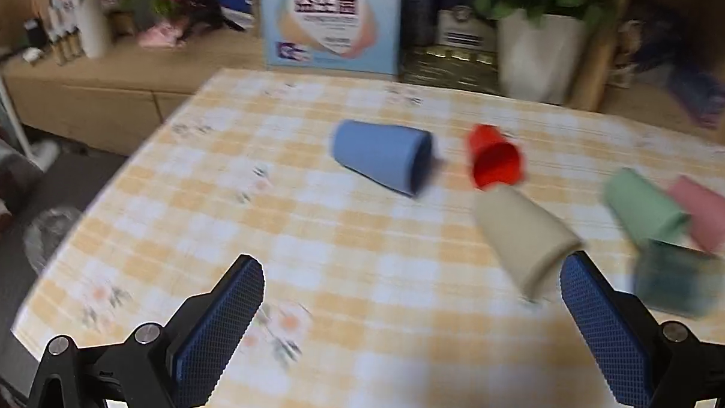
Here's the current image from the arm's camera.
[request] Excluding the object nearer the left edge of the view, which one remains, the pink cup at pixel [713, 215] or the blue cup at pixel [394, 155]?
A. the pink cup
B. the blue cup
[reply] A
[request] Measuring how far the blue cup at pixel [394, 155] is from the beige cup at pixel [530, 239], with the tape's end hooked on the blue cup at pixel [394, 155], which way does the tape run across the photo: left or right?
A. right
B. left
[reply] A
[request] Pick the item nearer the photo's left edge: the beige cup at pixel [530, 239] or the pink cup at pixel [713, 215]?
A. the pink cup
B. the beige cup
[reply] B
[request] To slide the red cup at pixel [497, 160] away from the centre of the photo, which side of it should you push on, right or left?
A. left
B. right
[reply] A
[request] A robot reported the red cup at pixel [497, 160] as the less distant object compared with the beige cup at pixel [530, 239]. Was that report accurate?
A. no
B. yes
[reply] A
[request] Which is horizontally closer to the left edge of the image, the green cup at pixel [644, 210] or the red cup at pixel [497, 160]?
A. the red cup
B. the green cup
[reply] A
